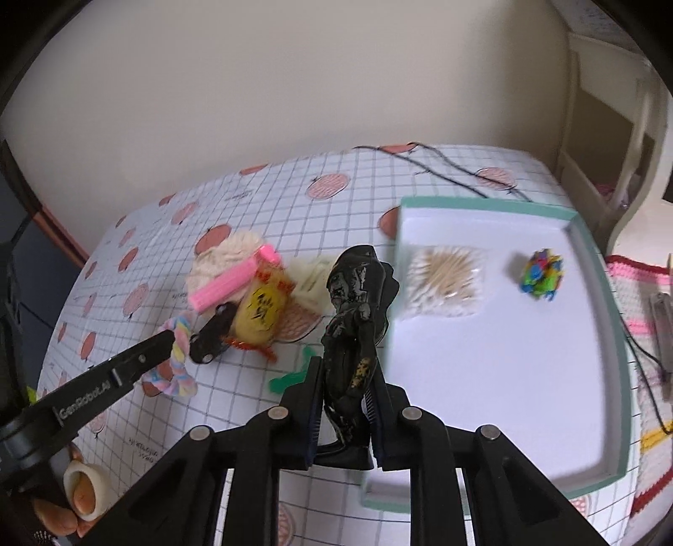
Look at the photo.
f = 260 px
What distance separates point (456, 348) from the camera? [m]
0.196 meters.

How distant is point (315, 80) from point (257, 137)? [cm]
Somewhere around 17.6 centimeters.

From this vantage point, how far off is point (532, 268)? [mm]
About 184 millimeters.

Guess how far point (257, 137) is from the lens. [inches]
About 17.7 inches from the camera.

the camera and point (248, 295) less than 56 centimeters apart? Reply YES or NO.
YES

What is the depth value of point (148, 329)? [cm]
Close to 29.7 centimeters.

